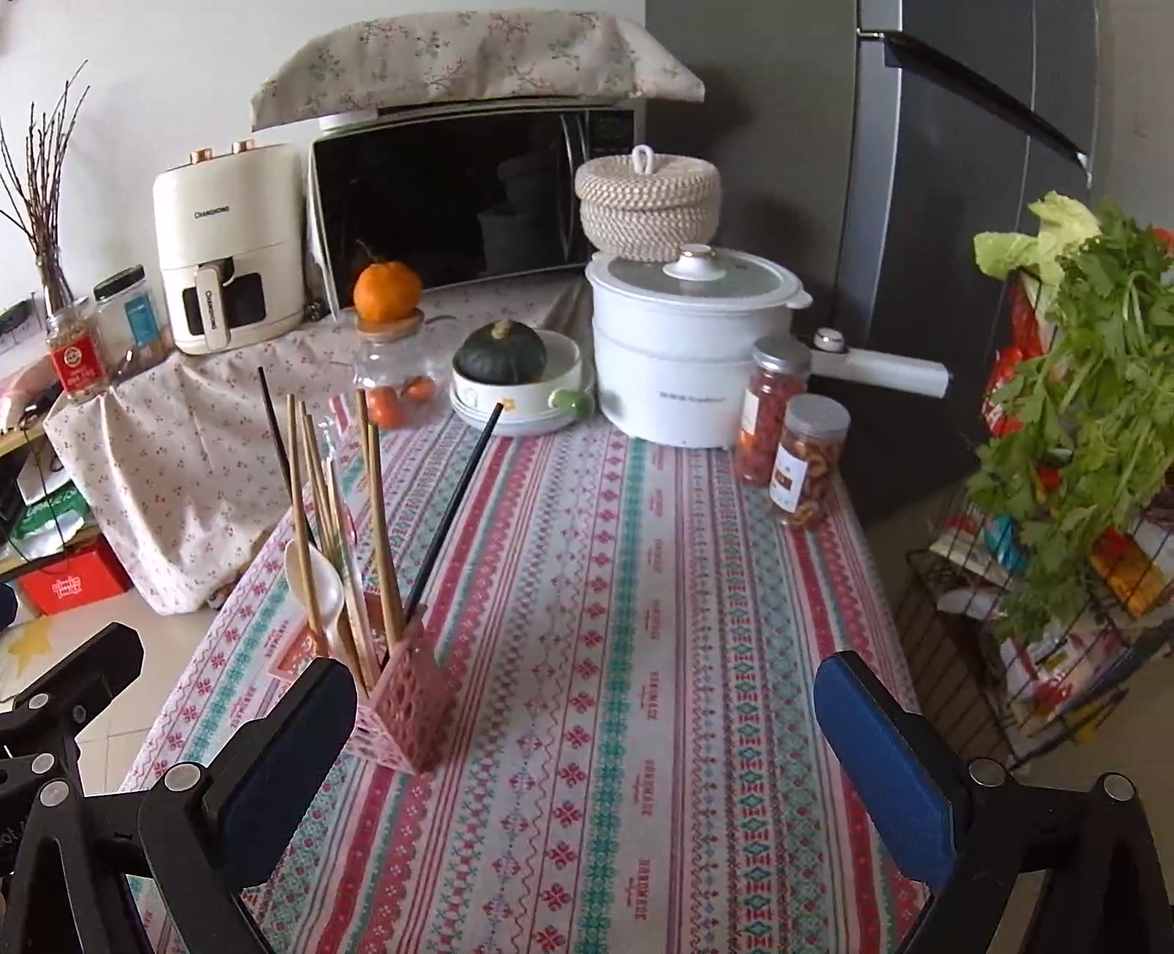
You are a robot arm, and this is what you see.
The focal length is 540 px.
object width the dark squash = 106 mm.
measured depth of the dark squash = 589 mm.
the white pot at (679, 329) camera range = 501 mm.
